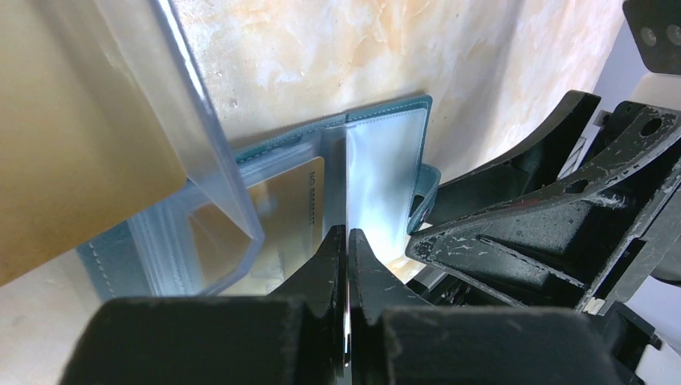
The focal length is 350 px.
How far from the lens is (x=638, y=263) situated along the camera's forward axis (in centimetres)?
14.8

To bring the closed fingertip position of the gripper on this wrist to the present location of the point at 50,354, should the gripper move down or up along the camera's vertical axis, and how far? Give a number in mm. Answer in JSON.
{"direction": "down", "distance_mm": 31}

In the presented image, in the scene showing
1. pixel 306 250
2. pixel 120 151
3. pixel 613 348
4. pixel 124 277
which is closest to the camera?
pixel 120 151

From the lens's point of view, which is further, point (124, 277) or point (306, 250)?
point (306, 250)

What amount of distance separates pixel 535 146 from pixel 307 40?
14.5 centimetres

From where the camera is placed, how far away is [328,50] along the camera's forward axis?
127 millimetres

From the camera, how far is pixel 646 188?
0.133 meters

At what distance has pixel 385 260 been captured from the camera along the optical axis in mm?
230

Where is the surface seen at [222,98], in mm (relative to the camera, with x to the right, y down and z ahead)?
(-38, -29, 107)

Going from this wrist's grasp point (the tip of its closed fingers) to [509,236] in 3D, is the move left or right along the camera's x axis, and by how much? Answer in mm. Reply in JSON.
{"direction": "right", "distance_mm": 74}

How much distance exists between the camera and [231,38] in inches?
3.95

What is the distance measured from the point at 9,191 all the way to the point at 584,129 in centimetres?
23.3

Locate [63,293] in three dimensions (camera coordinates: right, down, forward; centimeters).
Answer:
(-8.2, 2.9, 10.0)

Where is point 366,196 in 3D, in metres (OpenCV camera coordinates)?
(0.011, 0.002, 0.180)

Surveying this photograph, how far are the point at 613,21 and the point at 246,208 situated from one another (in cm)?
43.5

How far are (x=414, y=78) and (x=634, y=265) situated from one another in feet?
0.420

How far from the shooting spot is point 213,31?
0.096 m

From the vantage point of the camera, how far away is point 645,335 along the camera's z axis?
29.0 centimetres

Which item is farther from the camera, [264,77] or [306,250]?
[306,250]

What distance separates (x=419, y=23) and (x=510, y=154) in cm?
9.7

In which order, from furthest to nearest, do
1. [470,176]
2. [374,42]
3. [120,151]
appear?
[470,176]
[374,42]
[120,151]

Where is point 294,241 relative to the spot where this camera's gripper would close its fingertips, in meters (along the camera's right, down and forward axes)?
(-0.024, 0.003, 0.011)

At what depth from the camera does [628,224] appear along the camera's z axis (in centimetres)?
13.8

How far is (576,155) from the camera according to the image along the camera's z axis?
0.195 meters

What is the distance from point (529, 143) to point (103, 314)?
0.215m

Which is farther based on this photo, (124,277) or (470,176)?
(470,176)

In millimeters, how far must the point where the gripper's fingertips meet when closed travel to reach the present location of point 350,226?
32
